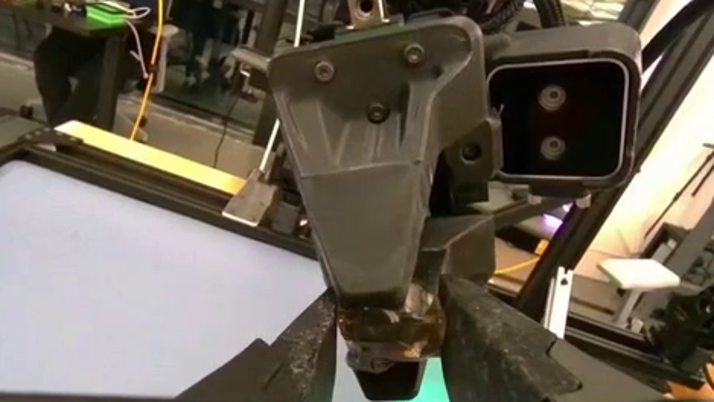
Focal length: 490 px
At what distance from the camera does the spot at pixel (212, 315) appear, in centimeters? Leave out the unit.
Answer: 50.0
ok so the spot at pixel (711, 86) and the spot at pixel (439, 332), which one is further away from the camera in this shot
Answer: spot at pixel (711, 86)
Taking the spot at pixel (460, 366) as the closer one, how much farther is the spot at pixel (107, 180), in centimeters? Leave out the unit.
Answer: 55.5
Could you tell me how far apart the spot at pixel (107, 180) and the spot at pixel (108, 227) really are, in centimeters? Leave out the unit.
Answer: 10.2
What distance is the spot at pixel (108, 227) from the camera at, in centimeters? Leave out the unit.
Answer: 56.8
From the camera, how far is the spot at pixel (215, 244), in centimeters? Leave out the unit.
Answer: 61.4
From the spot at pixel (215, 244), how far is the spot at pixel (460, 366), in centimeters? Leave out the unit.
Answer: 56.5
